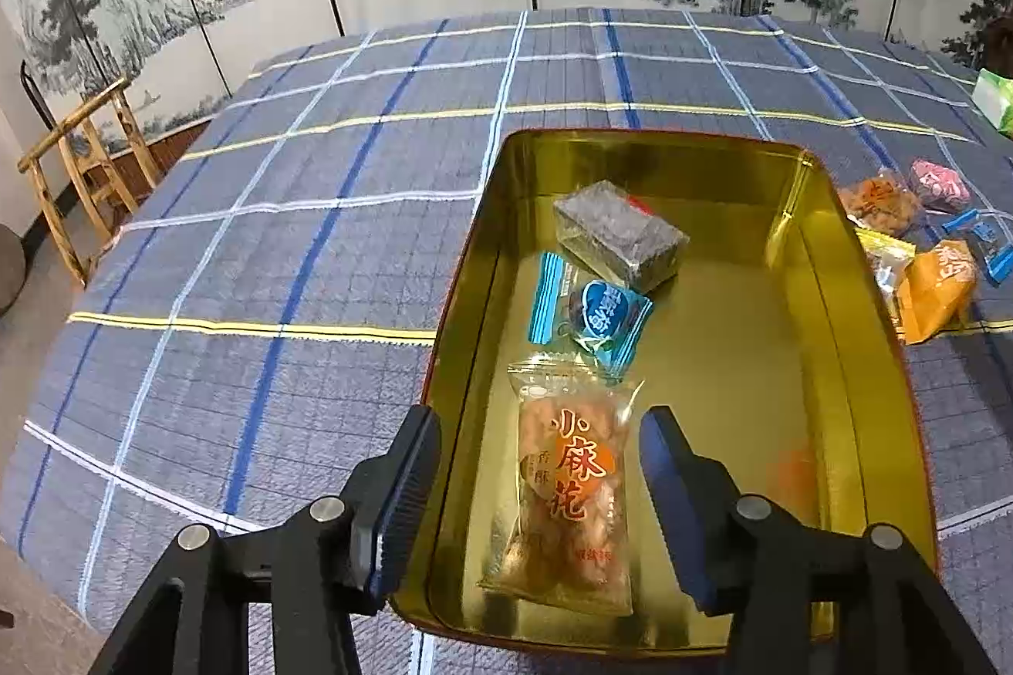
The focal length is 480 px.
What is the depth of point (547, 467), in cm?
16.1
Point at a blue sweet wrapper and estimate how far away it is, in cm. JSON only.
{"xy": [593, 312], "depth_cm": 19.8}
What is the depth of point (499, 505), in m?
0.173
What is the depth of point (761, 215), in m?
0.262
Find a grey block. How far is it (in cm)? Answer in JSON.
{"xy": [618, 234], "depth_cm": 22.3}
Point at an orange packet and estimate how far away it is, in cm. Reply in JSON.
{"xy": [933, 289], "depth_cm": 19.4}
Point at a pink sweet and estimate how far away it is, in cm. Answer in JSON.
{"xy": [937, 180], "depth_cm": 24.9}
